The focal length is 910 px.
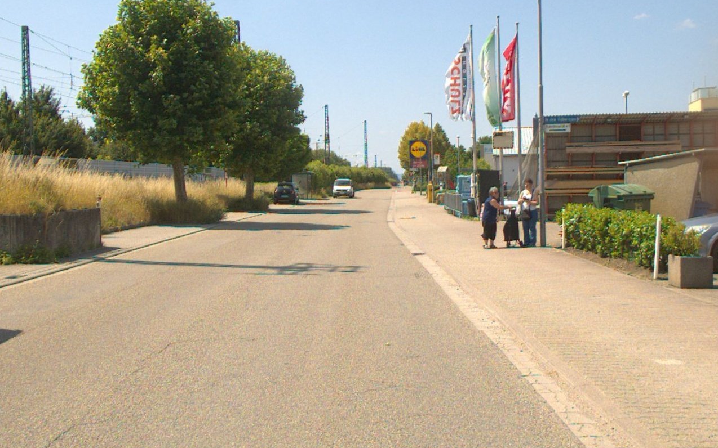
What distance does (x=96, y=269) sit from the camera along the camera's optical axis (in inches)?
671

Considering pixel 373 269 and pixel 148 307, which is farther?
pixel 373 269

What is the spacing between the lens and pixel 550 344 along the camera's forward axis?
8629 millimetres

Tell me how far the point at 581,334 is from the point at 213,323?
13.2ft

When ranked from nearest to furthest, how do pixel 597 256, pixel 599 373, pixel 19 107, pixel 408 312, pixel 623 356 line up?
pixel 599 373 < pixel 623 356 < pixel 408 312 < pixel 597 256 < pixel 19 107

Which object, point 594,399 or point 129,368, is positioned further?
point 129,368

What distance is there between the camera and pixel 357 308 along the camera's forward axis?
38.6 ft

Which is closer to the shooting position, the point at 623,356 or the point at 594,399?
the point at 594,399

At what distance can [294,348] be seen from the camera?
351 inches

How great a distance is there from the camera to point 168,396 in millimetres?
6750

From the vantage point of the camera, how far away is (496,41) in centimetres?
3776

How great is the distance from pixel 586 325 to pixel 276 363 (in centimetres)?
366

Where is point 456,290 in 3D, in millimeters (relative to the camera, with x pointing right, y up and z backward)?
(1468, -960, -13763)

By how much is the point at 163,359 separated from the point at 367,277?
7892mm

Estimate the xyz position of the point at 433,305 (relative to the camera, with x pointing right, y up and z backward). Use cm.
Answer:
(98, -102, -1191)

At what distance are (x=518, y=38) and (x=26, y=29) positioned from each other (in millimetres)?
42615

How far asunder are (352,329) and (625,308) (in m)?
3.53

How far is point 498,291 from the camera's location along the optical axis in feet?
42.7

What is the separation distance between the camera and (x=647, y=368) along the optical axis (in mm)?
7559

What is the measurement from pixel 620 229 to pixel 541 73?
19.2 ft

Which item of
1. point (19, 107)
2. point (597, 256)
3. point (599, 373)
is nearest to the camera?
point (599, 373)

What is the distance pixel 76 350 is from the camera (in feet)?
28.6

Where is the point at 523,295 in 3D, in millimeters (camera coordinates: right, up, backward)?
(2281, -943, -12701)
